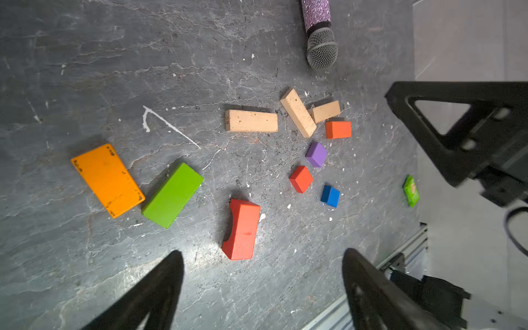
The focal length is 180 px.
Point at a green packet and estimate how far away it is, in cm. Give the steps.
Position in the image: (411, 190)
Edges: (406, 177), (415, 204)
Span in the image = sqrt((415 - 406)^2 + (204 - 177)^2) = 28 px
Physical span: about 8.7 cm
Depth = focal length * physical span / span in the image = 180 * 8.7 / 28 = 55.9 cm
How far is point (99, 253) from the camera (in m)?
0.17
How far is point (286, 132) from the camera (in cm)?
29.6
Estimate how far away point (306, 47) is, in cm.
32.2
